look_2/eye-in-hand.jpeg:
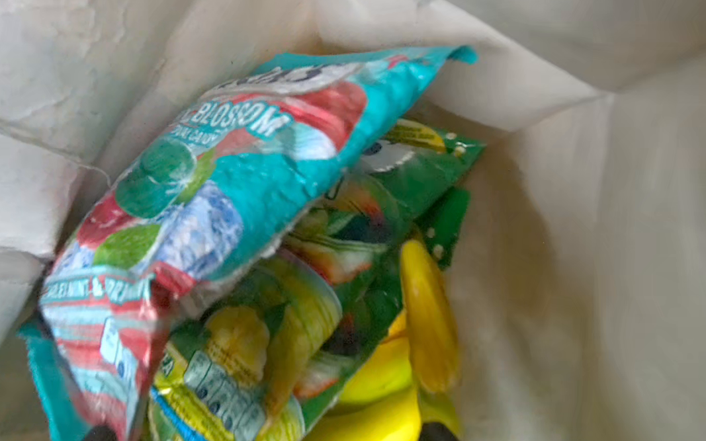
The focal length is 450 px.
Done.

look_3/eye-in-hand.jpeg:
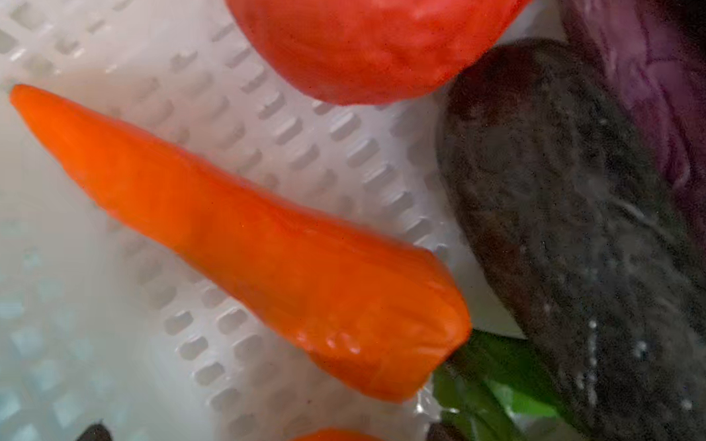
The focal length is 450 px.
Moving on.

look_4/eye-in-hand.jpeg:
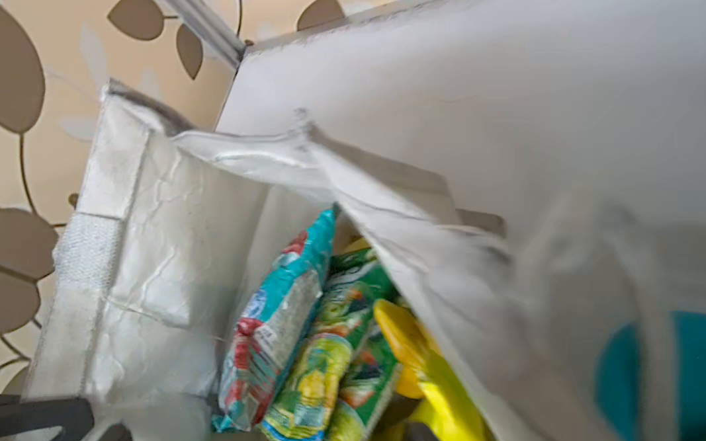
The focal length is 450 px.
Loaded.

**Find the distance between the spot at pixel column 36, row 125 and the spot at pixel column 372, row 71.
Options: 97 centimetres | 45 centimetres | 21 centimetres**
45 centimetres

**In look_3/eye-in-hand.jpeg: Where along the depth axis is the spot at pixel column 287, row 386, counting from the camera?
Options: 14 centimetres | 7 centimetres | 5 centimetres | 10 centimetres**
14 centimetres

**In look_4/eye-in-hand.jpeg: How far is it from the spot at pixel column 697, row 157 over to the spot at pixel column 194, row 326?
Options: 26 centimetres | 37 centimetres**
37 centimetres

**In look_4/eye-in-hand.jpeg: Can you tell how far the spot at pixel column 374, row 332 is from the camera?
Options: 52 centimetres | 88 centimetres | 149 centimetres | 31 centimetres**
31 centimetres

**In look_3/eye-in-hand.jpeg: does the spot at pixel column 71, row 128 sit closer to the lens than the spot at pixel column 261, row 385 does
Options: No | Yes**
Yes

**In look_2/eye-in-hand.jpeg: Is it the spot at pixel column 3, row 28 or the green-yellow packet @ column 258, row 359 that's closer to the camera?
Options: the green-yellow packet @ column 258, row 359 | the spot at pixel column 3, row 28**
the spot at pixel column 3, row 28

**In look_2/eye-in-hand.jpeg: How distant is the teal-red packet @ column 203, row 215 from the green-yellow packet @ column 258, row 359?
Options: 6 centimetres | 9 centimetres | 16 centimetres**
6 centimetres

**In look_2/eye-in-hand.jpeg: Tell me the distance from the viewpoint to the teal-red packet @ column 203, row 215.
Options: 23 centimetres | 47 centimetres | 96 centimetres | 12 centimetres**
12 centimetres

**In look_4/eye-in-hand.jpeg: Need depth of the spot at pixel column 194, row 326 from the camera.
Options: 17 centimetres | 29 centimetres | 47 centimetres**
29 centimetres

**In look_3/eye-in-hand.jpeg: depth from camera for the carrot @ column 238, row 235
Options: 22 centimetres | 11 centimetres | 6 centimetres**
11 centimetres

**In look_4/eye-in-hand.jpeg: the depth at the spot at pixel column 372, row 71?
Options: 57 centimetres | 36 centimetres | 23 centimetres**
57 centimetres

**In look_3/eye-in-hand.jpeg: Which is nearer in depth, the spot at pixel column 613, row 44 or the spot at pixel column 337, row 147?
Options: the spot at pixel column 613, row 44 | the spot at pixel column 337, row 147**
the spot at pixel column 613, row 44

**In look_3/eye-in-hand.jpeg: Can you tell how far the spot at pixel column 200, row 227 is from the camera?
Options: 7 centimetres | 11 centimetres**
11 centimetres

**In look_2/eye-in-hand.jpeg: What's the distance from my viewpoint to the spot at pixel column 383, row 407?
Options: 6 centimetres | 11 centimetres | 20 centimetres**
20 centimetres

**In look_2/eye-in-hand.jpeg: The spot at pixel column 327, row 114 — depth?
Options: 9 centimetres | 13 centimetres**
13 centimetres

